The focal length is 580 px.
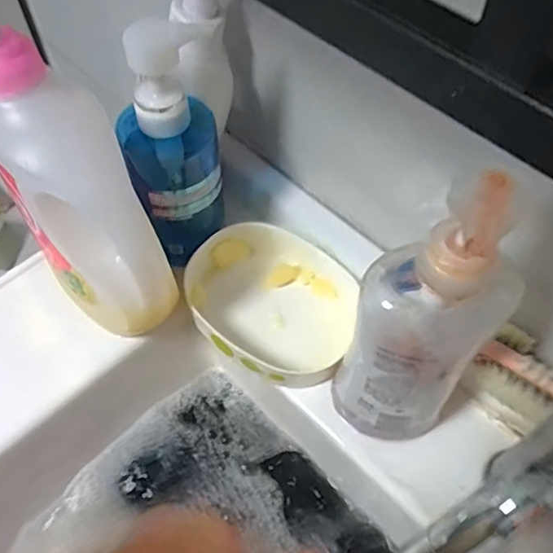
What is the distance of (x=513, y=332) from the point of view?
1.248ft

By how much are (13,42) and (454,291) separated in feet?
0.86

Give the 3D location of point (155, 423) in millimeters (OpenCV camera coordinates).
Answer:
(-101, 122, 479)

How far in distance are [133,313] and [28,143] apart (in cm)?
13.5

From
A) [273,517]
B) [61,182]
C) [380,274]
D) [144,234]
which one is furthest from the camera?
[273,517]

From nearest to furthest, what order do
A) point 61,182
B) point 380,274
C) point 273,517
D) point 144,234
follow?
point 380,274 < point 61,182 < point 144,234 < point 273,517

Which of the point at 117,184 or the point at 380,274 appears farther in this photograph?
the point at 117,184

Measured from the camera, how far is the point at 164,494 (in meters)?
0.46

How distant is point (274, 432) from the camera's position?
485 millimetres

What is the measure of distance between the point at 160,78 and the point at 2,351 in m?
0.27

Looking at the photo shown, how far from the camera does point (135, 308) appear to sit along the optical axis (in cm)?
41.2

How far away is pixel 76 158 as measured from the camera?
1.120 feet

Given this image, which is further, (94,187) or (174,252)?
(174,252)

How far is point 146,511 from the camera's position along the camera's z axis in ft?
1.47

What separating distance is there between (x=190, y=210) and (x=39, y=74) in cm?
13.9

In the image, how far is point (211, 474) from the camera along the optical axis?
462 millimetres

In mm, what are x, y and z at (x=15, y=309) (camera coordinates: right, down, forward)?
(-216, 27, 481)

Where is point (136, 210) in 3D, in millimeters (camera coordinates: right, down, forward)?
(-89, -42, 373)

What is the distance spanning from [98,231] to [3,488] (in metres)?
0.20

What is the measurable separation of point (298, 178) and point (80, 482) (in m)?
0.30

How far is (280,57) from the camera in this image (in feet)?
1.39

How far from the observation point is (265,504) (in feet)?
1.47

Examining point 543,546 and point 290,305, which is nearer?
point 543,546
